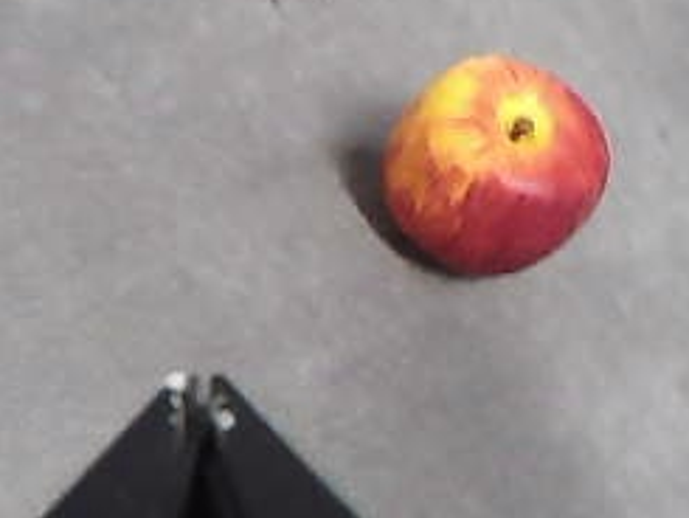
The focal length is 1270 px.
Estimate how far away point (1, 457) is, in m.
0.35
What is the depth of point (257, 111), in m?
0.48
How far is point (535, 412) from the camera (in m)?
0.44
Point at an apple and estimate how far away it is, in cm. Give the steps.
Pixel: (499, 153)
Endpoints: (416, 244), (569, 91)
Apparent span = sqrt((569 - 416)^2 + (244 - 91)^2) = 216 px
True span ≈ 7.5 cm
Distance = focal length * true span / apparent span = 1270 * 7.5 / 216 = 44.1 cm
